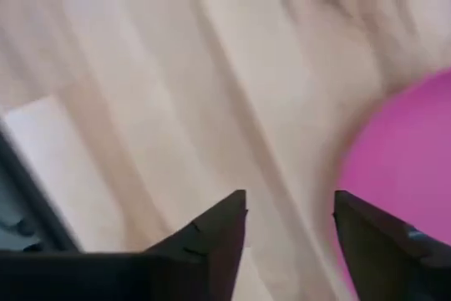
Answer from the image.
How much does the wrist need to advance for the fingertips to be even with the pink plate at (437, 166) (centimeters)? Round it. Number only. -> 8
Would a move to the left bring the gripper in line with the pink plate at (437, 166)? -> nope
